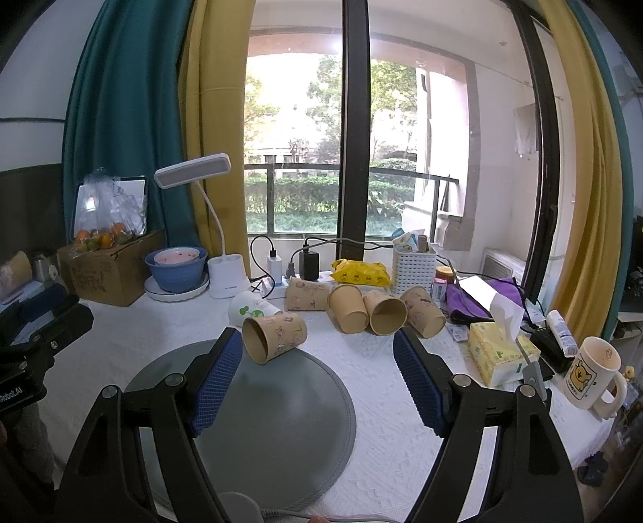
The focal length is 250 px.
point (300, 61) depth from viewpoint	145.2 cm
line length point (315, 105) to point (274, 393)	193.6 cm
more distant: point (156, 168) or point (497, 353)	point (156, 168)
closer to viewer point (274, 393) vs point (463, 136)	point (274, 393)
